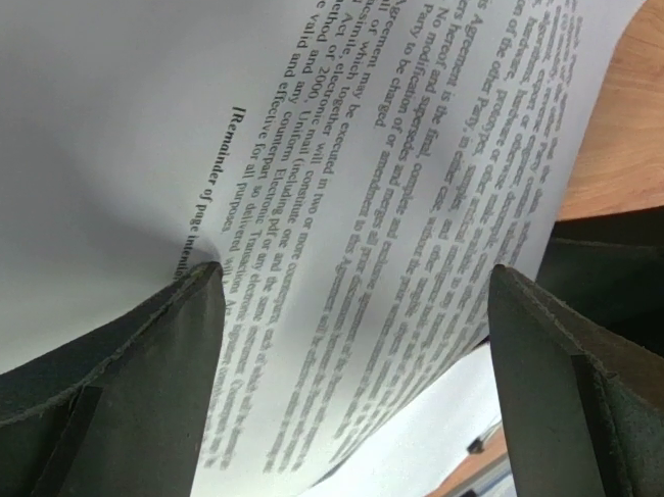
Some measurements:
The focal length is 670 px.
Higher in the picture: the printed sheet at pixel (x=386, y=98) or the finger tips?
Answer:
The printed sheet at pixel (x=386, y=98).
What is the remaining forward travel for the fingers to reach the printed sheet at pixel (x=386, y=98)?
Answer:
1.1 in.
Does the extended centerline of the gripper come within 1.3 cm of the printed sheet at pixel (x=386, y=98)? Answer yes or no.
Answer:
No.
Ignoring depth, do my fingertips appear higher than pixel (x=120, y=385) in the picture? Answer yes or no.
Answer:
Yes.
